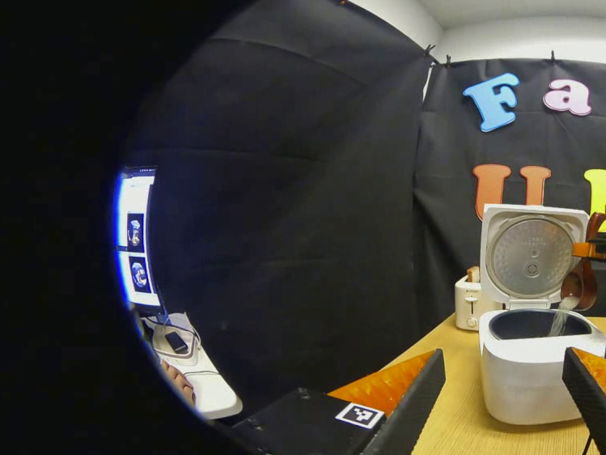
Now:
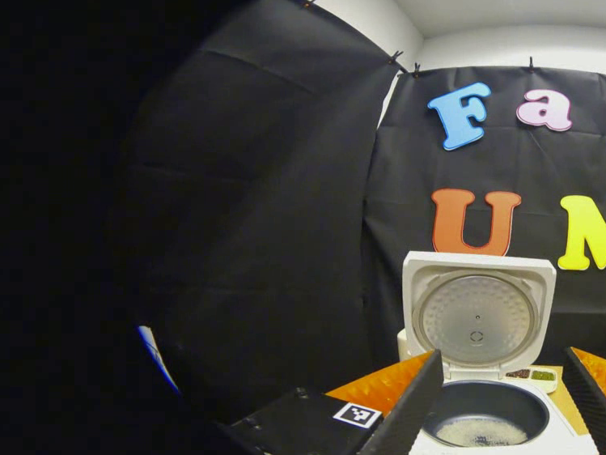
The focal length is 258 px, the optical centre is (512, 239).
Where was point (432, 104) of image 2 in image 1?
[467, 91]
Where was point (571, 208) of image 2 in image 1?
[593, 180]
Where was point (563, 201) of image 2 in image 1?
[586, 174]
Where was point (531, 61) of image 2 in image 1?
[552, 54]
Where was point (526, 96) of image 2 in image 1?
[550, 85]
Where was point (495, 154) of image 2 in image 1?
[526, 134]
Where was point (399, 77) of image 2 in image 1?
[433, 67]
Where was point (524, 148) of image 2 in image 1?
[551, 130]
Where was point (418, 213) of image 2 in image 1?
[462, 185]
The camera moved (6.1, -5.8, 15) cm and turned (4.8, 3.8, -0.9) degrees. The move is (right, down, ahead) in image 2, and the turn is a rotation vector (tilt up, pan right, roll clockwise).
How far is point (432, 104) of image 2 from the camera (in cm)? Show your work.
In image 1: (467, 91)
Lens distortion: too large to triangulate
Estimated depth ~ 87.0 cm
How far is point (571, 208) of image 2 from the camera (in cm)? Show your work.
In image 1: (593, 180)
Lens distortion: too large to triangulate
Estimated depth ~ 83.0 cm
